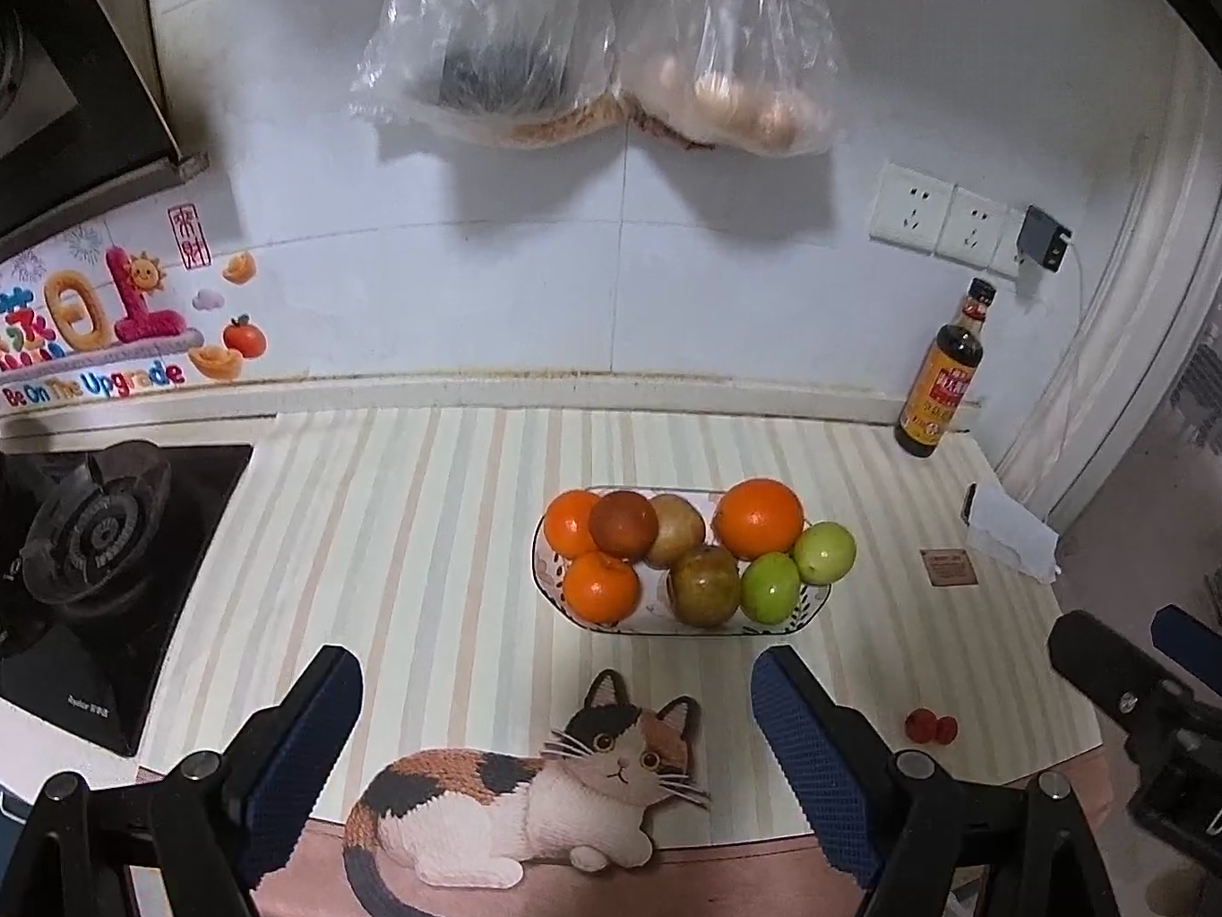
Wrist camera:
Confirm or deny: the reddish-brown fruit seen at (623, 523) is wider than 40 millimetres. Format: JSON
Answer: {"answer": true}
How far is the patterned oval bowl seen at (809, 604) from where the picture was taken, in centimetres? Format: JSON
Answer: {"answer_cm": 44.3}
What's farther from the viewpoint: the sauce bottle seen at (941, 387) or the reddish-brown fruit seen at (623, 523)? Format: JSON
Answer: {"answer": "sauce bottle"}
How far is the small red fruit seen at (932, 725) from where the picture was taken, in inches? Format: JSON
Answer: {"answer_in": 14.1}
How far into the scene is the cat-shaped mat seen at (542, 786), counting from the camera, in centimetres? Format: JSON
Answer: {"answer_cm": 37.0}
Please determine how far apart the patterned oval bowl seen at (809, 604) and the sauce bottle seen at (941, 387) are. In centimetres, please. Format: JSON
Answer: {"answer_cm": 32.8}
